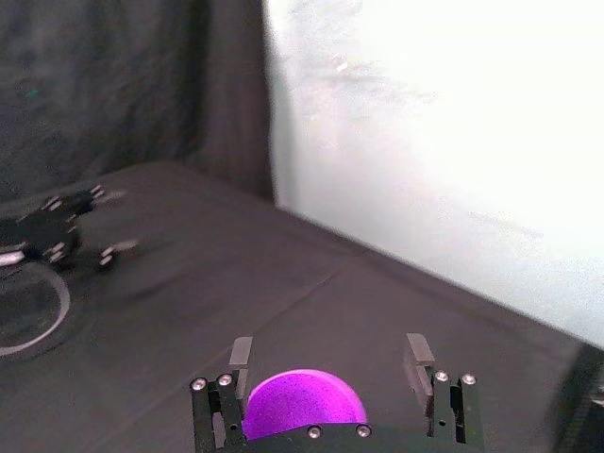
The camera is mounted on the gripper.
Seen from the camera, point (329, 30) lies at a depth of 28.7 in.
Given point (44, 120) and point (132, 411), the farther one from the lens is point (44, 120).
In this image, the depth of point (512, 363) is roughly 13.0 in.
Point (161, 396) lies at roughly 12.6 in from the camera.
